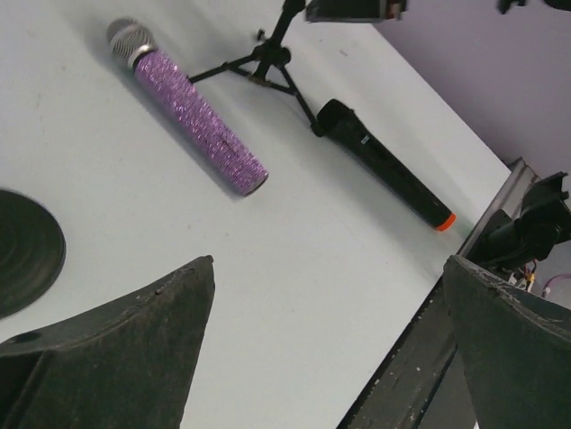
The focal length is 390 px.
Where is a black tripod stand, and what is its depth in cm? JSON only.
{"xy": [269, 54], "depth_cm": 48.2}
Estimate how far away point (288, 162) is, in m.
0.49
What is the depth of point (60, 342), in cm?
6.8
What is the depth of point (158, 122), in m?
0.43
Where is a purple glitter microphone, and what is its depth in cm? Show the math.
Location: (163, 81)
Edges: (113, 21), (258, 185)
Size in the image = √((258 - 113)² + (185 - 21)²) = 219 px
Real size ≈ 23.7 cm
Depth = focal length · real size / size in the image = 390 · 23.7 / 219 = 42.2 cm
